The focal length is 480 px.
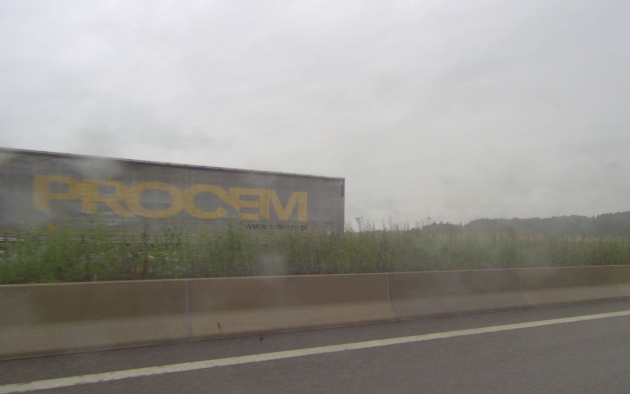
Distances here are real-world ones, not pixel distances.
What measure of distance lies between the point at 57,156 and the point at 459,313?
13682 millimetres

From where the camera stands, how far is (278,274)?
8.29m

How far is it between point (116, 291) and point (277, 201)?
1369cm

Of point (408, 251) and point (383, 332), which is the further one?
point (408, 251)

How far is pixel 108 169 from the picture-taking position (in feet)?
54.8

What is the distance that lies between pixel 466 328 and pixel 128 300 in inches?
198

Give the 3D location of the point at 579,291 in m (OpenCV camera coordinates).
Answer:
(6.11, 2.09, 10.76)

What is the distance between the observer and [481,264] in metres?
10.8

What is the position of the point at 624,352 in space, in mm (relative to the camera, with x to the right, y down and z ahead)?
(4097, 1964, 6086)

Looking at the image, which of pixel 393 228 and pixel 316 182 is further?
pixel 316 182

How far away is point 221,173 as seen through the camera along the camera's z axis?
18671 millimetres

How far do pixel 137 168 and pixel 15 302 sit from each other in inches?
474

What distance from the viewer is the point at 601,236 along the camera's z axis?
41.0 ft

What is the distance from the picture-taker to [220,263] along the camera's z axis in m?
7.76

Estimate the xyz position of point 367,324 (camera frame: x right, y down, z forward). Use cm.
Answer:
(87, 201, 773)

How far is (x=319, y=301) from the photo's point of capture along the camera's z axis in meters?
7.52

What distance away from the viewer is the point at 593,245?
1305 centimetres

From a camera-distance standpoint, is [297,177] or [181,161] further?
[297,177]

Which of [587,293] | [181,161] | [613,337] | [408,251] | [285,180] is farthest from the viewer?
[285,180]

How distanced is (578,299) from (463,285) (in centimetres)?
344

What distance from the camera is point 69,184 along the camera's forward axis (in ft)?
52.9

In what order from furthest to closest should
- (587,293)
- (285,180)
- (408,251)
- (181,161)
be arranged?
(285,180), (181,161), (587,293), (408,251)

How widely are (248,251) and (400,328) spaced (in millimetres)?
2802
